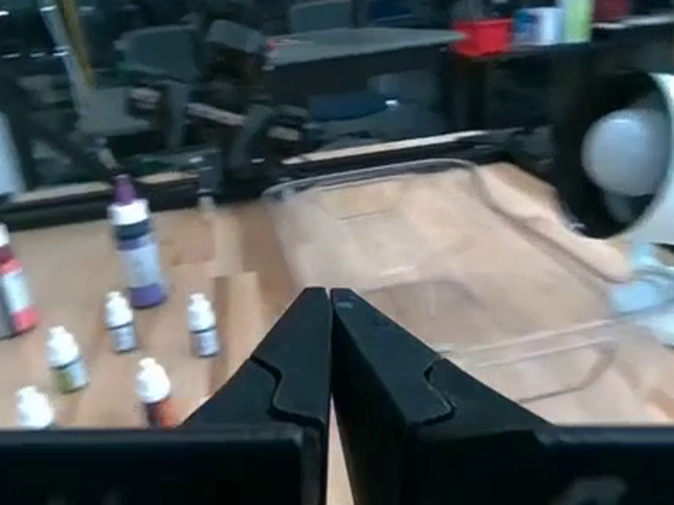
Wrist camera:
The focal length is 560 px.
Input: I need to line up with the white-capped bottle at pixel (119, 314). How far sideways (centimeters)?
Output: left: 13.5
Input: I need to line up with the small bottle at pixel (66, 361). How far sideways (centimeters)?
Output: left: 16.1
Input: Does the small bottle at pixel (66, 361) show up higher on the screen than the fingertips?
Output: no
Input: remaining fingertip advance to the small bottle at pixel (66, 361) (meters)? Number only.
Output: 0.236
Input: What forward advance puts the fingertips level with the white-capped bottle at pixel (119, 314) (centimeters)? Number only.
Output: 28.3
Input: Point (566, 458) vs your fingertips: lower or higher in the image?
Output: lower
